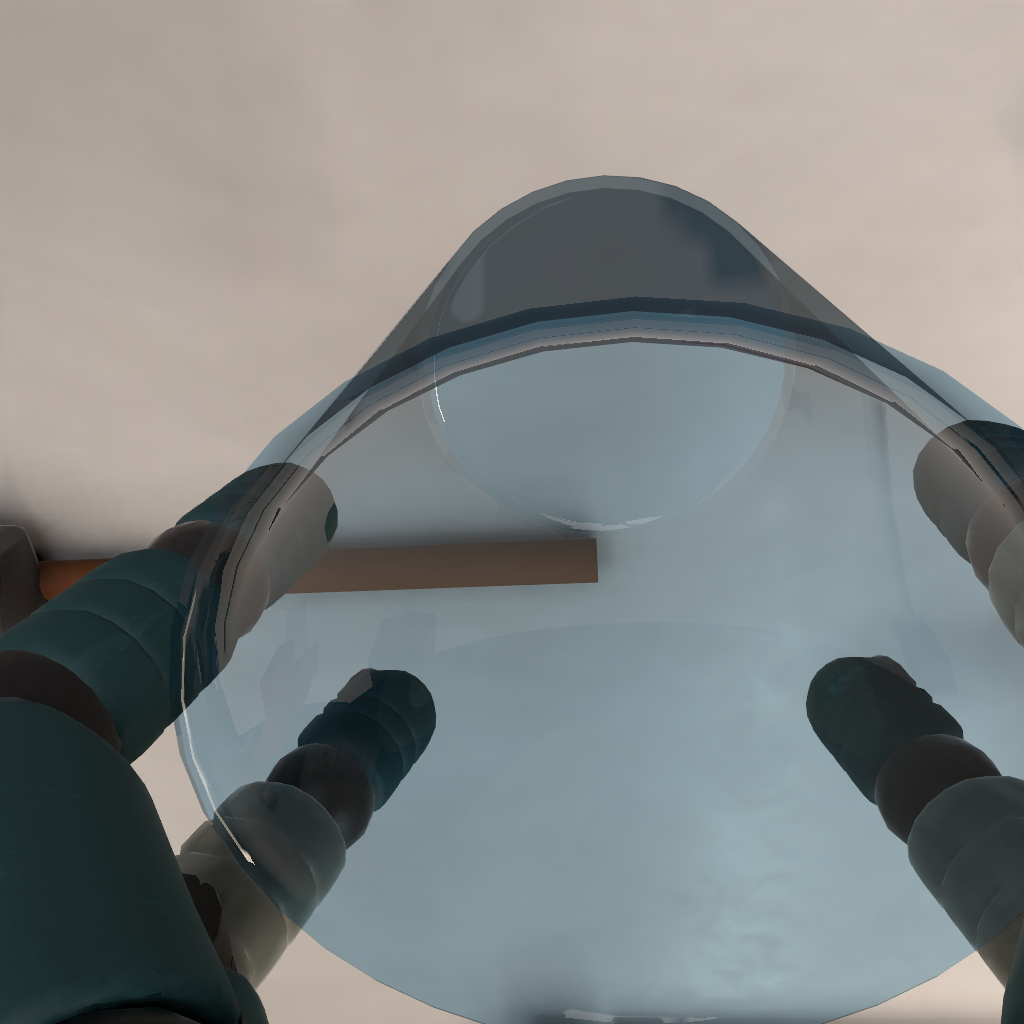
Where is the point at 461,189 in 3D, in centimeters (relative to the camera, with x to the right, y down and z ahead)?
(-1.7, -11.1, 28.6)

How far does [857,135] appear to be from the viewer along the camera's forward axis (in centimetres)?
27.1

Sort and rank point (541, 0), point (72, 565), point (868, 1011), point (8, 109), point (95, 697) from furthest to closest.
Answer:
point (868, 1011) → point (72, 565) → point (8, 109) → point (541, 0) → point (95, 697)

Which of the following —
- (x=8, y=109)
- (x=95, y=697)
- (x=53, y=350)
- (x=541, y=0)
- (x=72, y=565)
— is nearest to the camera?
(x=95, y=697)

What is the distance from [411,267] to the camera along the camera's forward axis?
0.299 metres

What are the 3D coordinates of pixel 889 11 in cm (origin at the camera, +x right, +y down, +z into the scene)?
(11.6, -15.4, 25.6)

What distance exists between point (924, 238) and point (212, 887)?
0.955 ft

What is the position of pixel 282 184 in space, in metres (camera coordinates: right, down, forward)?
(-0.080, -0.114, 0.289)

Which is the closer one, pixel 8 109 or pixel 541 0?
pixel 541 0

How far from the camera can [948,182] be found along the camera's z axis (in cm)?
27.6

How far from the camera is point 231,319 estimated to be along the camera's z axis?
31.1 centimetres

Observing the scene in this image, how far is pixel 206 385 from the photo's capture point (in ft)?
1.062

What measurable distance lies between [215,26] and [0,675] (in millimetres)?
265

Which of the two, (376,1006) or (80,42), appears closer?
(80,42)

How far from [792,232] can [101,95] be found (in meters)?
0.239

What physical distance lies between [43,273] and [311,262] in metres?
0.102

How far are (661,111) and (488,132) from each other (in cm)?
5.7

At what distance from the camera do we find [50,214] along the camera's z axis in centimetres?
29.8

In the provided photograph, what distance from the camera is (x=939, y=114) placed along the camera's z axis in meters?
0.267

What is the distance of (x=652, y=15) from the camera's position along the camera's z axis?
0.260 m

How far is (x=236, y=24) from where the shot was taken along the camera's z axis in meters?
0.268

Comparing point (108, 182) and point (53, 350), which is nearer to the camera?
point (108, 182)

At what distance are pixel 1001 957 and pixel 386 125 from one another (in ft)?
0.907
